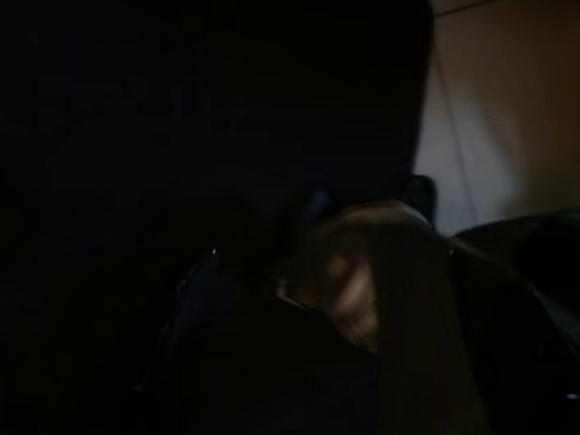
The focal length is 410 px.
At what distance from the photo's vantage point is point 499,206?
646 mm

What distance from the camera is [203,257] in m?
0.097

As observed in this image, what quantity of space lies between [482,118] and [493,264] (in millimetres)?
601

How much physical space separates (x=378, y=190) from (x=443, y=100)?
168 mm

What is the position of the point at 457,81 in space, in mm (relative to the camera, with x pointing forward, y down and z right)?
(607, -203, 251)

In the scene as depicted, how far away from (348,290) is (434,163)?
450 millimetres

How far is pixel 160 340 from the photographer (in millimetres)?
77

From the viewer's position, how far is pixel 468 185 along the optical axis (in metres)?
0.630

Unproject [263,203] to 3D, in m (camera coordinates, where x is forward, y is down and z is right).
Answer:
(0.582, -0.019, -0.038)

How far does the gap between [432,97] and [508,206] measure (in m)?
0.216

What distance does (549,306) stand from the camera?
0.254ft

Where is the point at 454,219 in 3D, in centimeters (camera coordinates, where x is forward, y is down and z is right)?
(63.5, 0.2, 25.6)

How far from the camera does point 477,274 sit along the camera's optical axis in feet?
0.317

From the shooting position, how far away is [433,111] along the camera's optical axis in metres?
0.611

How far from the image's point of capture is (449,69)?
0.604 m

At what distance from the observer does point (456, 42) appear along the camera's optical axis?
0.599m
